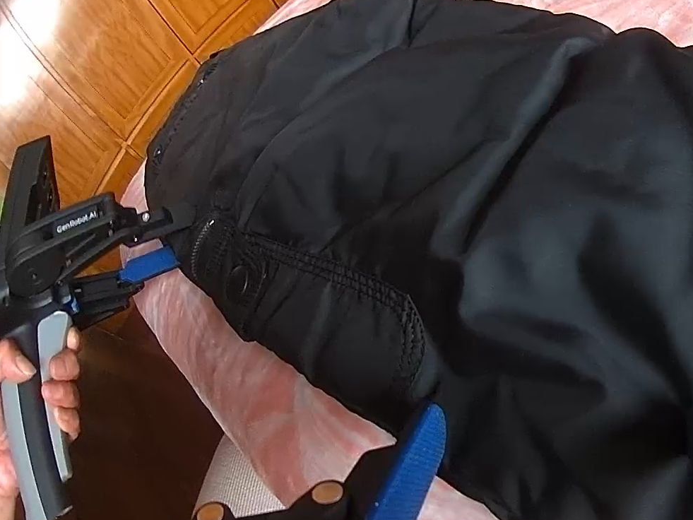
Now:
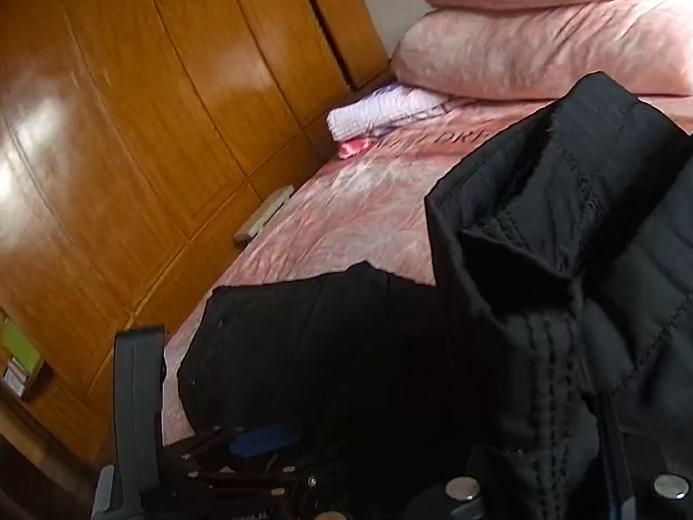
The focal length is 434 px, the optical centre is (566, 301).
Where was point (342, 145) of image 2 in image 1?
out of view
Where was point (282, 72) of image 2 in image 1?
out of view
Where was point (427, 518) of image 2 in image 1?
on the gripper
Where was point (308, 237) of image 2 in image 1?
out of view
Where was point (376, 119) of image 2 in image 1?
out of view
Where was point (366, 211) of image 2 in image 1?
out of view
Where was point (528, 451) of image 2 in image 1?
moved
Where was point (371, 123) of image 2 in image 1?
out of view
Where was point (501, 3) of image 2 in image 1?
out of view
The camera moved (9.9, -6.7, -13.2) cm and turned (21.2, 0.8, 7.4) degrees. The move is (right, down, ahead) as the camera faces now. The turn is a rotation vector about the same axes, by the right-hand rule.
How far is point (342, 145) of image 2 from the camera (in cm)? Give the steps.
In image 1: out of view, so can't triangulate
Estimated depth ≈ 82.3 cm
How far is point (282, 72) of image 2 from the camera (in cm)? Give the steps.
In image 1: out of view, so can't triangulate
Estimated depth ≈ 147.5 cm
